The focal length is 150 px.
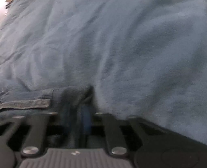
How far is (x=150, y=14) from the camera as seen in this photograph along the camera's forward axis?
0.15 meters

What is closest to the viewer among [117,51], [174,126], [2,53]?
[174,126]

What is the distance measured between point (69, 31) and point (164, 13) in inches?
5.82

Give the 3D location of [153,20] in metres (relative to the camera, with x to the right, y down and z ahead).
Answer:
(0.056, -0.065, 0.143)

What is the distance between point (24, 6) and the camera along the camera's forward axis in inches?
27.73

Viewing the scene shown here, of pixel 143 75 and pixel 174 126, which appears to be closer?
pixel 174 126

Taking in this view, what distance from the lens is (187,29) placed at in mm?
117

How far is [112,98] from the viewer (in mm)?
131

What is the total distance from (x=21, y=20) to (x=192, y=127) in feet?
2.02

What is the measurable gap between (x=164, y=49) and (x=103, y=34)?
0.259 ft

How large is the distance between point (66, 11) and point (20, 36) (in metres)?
0.17

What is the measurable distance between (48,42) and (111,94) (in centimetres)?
16.9

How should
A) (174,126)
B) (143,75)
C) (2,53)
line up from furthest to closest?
(2,53), (143,75), (174,126)

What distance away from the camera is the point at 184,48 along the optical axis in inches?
4.37

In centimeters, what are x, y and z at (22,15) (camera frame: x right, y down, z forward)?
(-36.2, -31.5, 55.8)

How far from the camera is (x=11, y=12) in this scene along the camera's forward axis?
28.22 inches

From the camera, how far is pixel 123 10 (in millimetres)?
174

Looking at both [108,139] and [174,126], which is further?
[174,126]

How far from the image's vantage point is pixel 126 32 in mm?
154

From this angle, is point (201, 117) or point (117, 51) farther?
point (117, 51)

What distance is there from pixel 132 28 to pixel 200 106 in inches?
4.16

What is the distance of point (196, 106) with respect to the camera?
89 mm

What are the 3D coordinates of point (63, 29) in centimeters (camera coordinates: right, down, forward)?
(-6.8, -9.3, 23.9)
